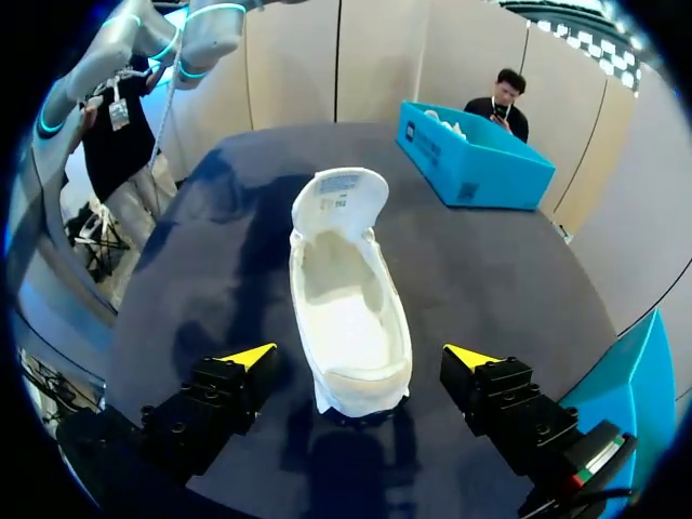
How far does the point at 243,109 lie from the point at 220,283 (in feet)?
6.230

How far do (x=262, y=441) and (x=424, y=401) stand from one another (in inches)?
7.01

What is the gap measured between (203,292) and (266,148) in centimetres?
50.5

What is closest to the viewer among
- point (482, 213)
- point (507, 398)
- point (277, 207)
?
point (507, 398)

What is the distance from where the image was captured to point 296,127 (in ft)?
2.367

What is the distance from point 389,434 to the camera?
184mm

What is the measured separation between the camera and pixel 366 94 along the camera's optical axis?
51.70 inches

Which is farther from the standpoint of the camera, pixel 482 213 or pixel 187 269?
pixel 482 213

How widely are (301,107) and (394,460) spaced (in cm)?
190.3

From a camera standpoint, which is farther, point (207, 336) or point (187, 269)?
point (187, 269)

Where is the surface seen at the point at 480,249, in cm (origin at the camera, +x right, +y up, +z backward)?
(20.8, 2.9, -35.7)

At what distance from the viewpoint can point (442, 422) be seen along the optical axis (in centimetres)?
19.1

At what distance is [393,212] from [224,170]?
0.468m

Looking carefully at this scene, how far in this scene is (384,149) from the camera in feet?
1.929

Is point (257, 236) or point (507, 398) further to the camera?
point (257, 236)

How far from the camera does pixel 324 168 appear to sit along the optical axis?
1.622 ft

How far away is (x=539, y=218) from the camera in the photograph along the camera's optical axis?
0.448 m

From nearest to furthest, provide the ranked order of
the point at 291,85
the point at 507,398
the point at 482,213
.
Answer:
1. the point at 507,398
2. the point at 482,213
3. the point at 291,85

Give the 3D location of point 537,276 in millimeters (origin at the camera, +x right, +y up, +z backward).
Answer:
(326, -19, -327)

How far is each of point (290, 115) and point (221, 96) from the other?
2.223ft

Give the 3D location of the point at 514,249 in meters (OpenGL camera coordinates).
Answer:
(0.293, 0.032, -0.365)

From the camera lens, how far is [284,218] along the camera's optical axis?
374 millimetres

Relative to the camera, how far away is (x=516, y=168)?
35.9 cm
